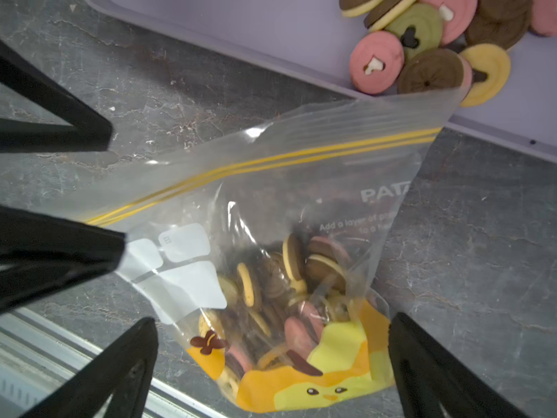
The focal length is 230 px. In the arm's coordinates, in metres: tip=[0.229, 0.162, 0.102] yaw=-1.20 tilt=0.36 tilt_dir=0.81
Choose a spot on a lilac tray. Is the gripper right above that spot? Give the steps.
Lilac tray: at (545, 118)
Spot straight below the gripper: (289, 251)
Error right in the picture ~ 0.157 m
Error up in the picture ~ 0.093 m
Picture right, in the arm's axes = (cos(yaw), sin(yaw)) = (cos(-1.20), sin(-1.20)) = (0.362, -0.932)
Picture up, in the arm's axes = (-sin(yaw), cos(yaw)) = (0.932, 0.362)
Move = error right * picture right + error up * picture up = 0.157 * (0.362, -0.932) + 0.093 * (0.932, 0.362) = (0.144, -0.113) m
Goal = tip + move = (0.229, 0.162) + (0.144, -0.113) = (0.373, 0.049) m
Distance to move = sqrt(0.144**2 + (-0.113)**2) = 0.183 m
Lined up (within 0.02 m)? 0.183 >= 0.02, so no
